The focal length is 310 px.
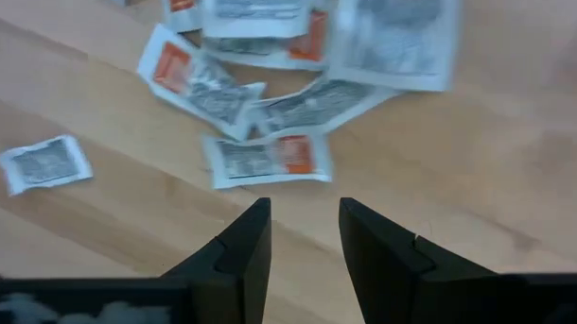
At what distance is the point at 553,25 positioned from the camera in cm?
11.8

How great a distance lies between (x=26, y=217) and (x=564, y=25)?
0.311 meters

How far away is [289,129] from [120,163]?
10.4cm

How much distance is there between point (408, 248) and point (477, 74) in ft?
0.312

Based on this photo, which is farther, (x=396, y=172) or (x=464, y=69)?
(x=396, y=172)

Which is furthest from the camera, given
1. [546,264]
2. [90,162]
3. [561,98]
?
[90,162]

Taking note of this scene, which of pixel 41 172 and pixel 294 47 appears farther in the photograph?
pixel 41 172

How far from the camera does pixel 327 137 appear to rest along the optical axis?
0.149m

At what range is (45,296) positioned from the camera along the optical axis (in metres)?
0.032

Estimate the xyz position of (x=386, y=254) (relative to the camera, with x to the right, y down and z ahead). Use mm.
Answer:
(23, 22, 73)

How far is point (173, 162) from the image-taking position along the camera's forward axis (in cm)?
17.0

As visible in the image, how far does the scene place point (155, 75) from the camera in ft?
0.499

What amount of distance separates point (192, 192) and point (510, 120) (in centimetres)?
15.9

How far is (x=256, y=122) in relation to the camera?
151 mm

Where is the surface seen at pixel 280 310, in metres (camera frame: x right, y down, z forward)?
(-0.005, 0.091, 0.188)

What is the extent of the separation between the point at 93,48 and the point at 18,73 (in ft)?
0.183

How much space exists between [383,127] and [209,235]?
11.4 cm

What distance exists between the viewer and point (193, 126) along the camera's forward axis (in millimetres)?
161

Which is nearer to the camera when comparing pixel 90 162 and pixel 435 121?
pixel 435 121

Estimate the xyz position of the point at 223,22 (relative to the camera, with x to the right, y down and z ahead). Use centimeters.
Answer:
(-2.8, -5.9, 13.0)

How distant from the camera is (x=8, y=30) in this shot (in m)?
0.166

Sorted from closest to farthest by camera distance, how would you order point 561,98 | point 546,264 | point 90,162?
point 561,98 < point 546,264 < point 90,162

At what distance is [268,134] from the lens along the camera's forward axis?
0.152 meters
